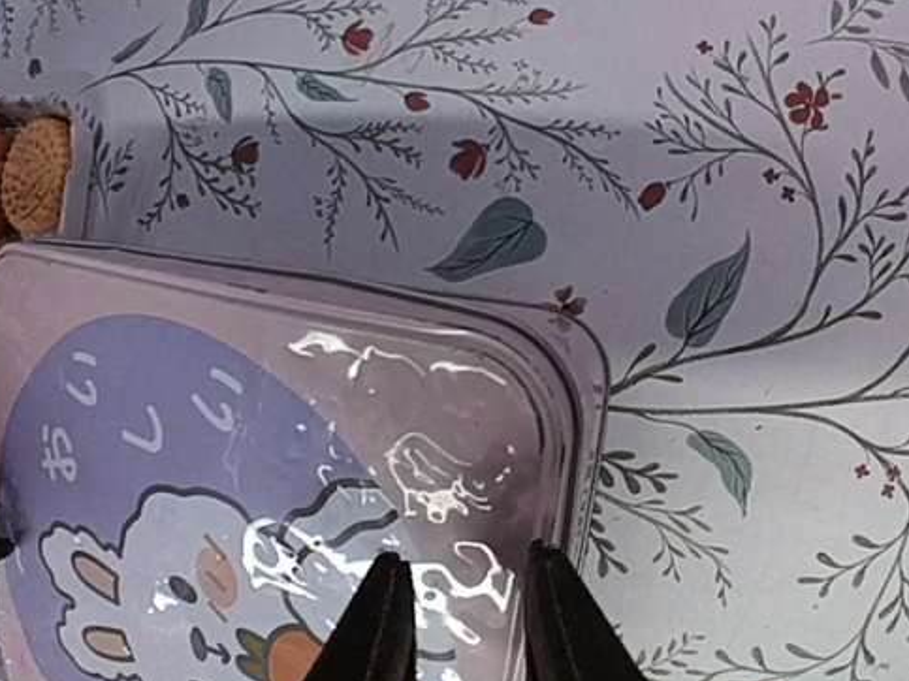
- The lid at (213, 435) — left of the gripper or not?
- yes
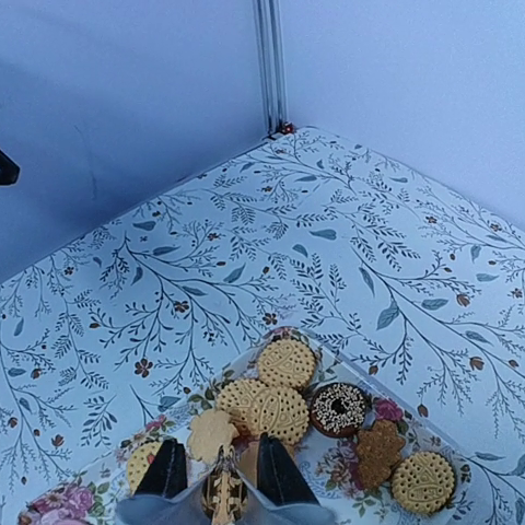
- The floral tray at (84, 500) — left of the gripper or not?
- yes
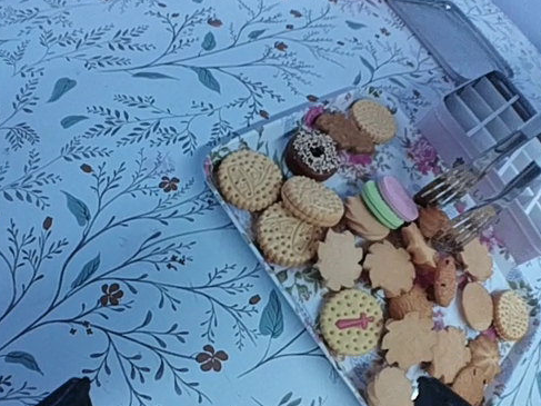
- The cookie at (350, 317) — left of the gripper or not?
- no
